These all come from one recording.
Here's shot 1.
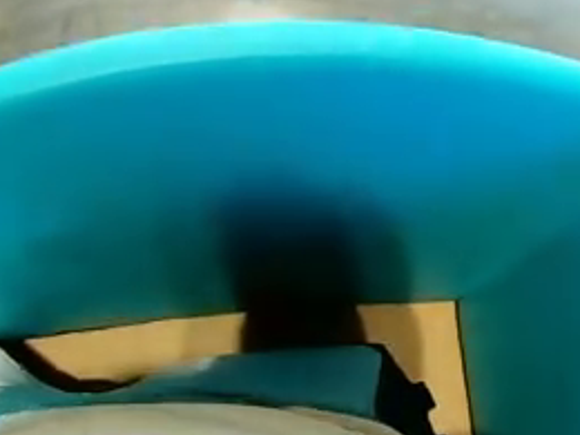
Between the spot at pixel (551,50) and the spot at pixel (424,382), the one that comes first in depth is the spot at pixel (424,382).
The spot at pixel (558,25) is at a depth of 132.6 cm.
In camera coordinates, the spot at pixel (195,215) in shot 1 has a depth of 10.4 cm.
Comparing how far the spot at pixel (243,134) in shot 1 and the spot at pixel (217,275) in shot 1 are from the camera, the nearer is the spot at pixel (243,134) in shot 1.
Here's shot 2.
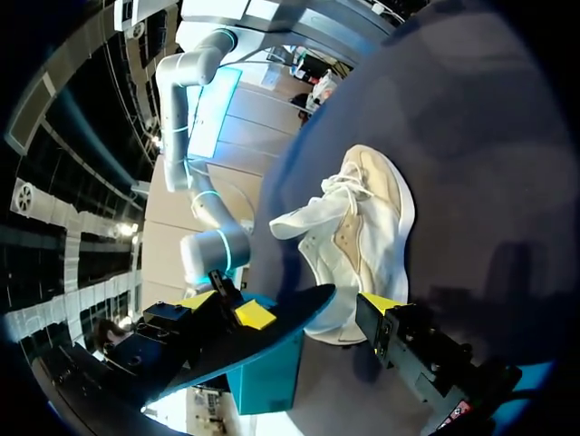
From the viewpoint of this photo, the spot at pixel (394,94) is 25.8 cm away.
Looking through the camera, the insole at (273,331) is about 14.2 cm away.
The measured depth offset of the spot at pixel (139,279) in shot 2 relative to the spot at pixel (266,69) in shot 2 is 286.5 cm.
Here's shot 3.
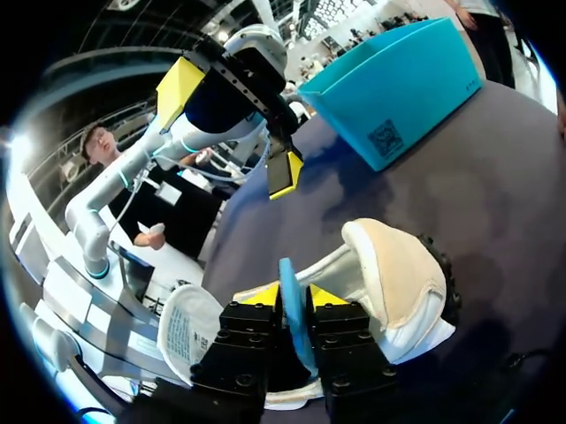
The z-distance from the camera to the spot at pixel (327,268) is 12.2 cm.
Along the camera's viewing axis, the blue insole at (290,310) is 8.8 cm out.
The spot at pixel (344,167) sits 33.0 cm from the camera.
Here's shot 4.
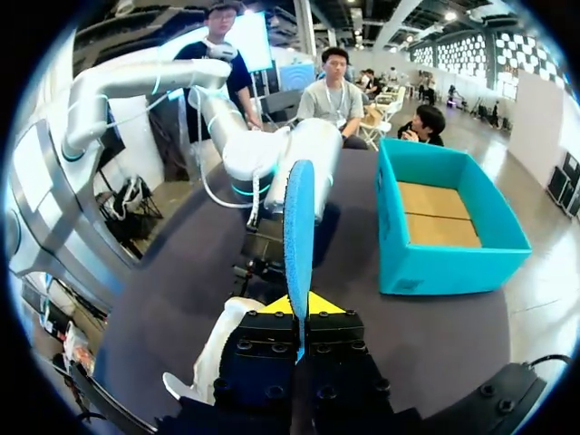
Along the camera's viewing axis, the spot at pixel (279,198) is 27.3 cm out.
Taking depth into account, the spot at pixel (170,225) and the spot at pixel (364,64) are 754.6 cm apart.
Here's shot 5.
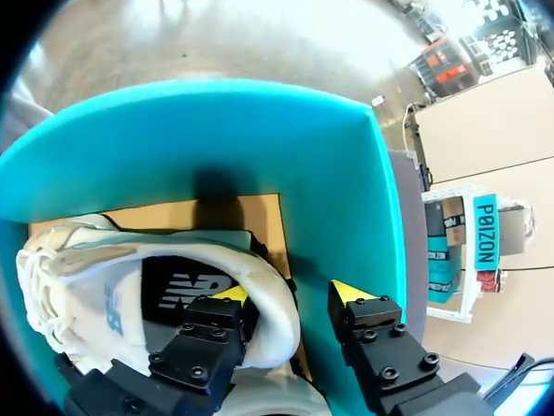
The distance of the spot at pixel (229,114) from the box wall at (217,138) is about 1.8 cm.
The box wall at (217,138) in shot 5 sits 8.5 cm from the camera.
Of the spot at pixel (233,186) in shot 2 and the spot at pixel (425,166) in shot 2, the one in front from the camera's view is the spot at pixel (425,166) in shot 2.
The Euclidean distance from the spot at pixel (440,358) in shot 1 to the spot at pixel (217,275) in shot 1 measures 10.0 cm.
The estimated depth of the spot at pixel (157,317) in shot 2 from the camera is 6.0 cm.
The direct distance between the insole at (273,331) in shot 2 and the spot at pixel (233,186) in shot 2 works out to 222.8 cm.
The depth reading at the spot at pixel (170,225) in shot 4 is 51.1 cm.
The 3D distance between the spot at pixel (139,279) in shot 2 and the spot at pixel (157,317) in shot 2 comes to 756.5 cm.
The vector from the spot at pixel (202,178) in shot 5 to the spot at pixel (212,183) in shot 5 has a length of 1.5 cm.
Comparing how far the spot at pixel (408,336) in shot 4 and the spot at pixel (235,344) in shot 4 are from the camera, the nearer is the spot at pixel (235,344) in shot 4.
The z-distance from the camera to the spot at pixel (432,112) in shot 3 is 18.5 cm.
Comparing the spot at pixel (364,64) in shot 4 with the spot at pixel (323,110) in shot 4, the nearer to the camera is the spot at pixel (323,110) in shot 4.
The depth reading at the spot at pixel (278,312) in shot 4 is 8.9 cm.
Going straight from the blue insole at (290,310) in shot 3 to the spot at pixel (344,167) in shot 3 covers 29.6 cm.
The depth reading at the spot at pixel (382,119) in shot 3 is 19.8 cm.
